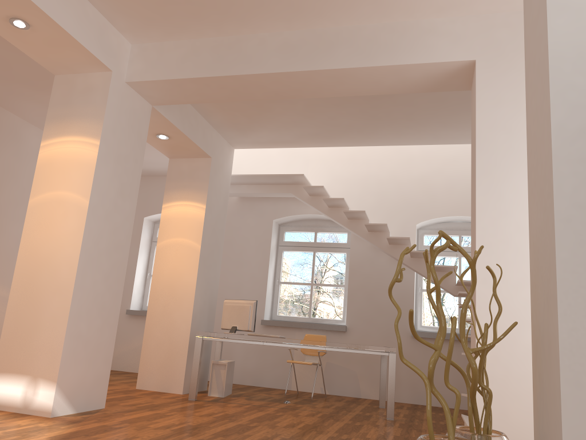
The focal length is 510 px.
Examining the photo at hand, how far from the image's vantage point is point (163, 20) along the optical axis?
177 inches

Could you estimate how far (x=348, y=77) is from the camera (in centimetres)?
440

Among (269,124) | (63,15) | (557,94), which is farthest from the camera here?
(269,124)

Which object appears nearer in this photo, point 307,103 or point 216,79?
point 216,79

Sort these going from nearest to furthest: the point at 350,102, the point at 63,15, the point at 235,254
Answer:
the point at 63,15 → the point at 350,102 → the point at 235,254

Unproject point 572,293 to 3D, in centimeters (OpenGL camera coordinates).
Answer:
(66, -17, -121)

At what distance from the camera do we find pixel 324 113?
605cm

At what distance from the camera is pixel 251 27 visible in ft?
14.7

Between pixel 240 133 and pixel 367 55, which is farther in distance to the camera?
pixel 240 133

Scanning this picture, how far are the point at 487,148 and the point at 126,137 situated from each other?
3.24 m

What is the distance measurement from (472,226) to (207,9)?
283 centimetres

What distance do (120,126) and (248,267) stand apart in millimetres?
3972

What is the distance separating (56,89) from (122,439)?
10.5 feet

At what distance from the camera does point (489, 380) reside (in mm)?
3410

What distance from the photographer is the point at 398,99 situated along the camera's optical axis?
18.3 ft

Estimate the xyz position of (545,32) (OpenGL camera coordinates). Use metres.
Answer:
(0.70, 0.52, -1.40)

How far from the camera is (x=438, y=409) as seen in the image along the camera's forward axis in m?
6.69

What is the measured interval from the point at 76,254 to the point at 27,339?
79 cm

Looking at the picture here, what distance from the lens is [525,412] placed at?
3.31 metres

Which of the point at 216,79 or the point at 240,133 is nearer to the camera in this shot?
the point at 216,79

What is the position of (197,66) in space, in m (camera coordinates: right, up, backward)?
(-0.88, 1.41, -4.66)

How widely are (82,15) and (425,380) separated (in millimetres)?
4190

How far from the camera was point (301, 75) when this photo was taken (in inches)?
175
